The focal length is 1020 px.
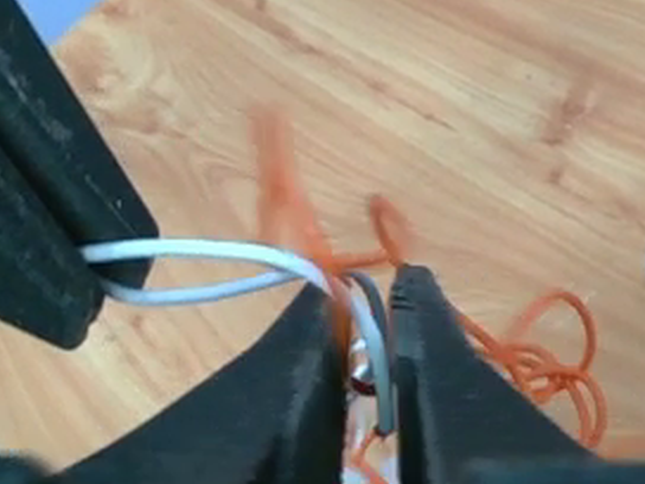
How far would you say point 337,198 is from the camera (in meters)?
0.487

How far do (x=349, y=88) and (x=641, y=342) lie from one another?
0.207 metres

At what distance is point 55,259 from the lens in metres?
0.118

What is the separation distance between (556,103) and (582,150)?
3.1cm

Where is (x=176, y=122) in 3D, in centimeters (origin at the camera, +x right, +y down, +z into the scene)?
(-7.8, -6.6, 56.0)

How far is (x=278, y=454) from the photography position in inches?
3.21

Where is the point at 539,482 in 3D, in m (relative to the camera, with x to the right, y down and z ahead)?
(0.007, 0.008, 0.034)

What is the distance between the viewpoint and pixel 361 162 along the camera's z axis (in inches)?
19.36

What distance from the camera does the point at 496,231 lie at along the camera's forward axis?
1.447 ft

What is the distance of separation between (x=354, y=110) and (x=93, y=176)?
15.73 inches

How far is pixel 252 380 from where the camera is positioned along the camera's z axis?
101mm

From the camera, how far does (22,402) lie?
0.505 meters

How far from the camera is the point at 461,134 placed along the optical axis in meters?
0.476

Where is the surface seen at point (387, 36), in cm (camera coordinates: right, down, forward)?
(3.5, -10.8, 52.9)

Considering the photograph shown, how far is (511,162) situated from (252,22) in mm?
197

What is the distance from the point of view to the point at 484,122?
1.550ft
